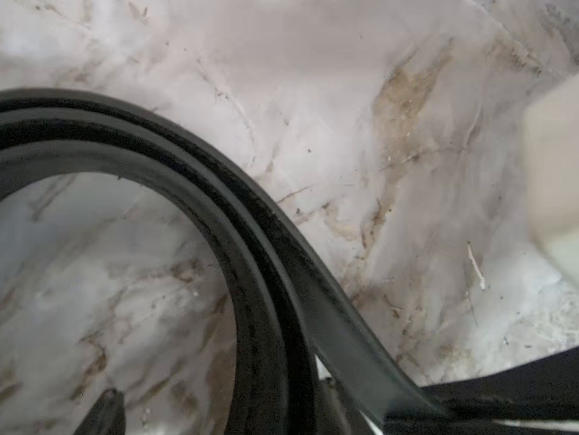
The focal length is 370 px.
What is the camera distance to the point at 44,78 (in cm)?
10.1

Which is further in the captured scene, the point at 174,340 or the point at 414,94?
the point at 414,94

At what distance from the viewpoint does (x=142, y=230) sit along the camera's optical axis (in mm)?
112

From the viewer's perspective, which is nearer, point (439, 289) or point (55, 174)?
point (55, 174)

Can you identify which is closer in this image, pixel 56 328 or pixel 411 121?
pixel 56 328

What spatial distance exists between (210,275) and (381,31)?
116mm

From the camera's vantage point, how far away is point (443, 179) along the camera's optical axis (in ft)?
0.55

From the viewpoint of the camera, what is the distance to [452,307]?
166 millimetres

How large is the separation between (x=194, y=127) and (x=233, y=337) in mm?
68

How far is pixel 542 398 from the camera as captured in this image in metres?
0.11

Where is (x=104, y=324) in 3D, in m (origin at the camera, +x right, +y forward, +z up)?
(-0.058, 0.106, -0.031)

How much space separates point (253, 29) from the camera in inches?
5.27

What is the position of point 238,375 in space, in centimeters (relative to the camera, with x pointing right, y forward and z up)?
(-1.8, 12.2, -4.8)

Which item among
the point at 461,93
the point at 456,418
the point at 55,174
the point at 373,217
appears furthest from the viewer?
the point at 461,93

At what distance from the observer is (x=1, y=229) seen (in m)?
0.09

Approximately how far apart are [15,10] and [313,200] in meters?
0.12

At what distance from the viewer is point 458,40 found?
176mm

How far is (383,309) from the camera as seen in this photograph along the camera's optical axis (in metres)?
0.15

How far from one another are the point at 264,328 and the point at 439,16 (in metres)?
0.15

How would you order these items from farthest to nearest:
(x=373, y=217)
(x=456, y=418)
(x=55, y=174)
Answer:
1. (x=373, y=217)
2. (x=456, y=418)
3. (x=55, y=174)

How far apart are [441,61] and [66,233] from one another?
0.16 metres

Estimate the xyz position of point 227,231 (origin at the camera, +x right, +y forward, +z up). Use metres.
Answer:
(-0.018, 0.100, -0.004)

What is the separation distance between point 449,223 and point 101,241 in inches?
5.35
